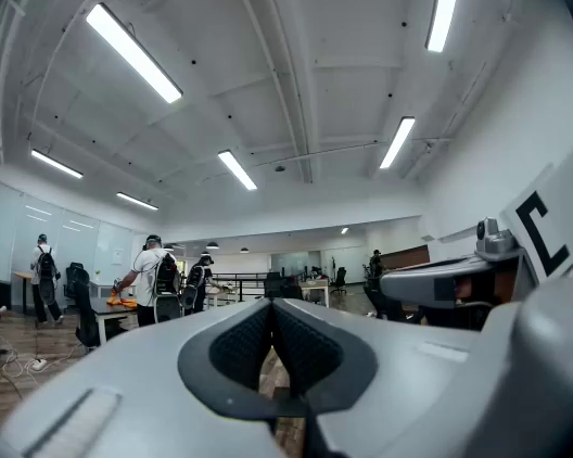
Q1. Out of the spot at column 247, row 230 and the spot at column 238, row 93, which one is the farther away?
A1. The spot at column 247, row 230

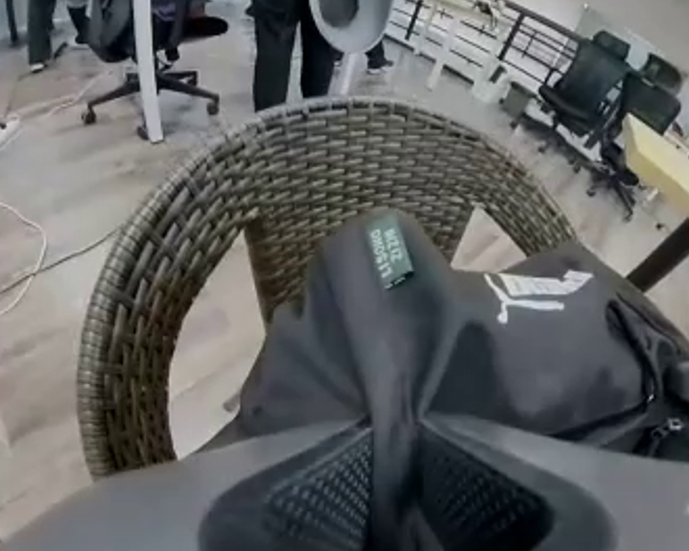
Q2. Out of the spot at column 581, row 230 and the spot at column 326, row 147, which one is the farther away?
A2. The spot at column 581, row 230

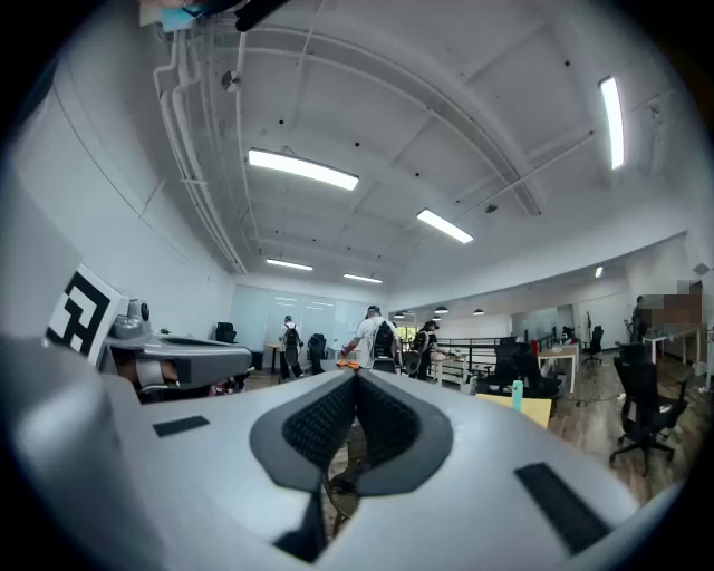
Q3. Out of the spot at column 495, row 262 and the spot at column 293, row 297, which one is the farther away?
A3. The spot at column 293, row 297

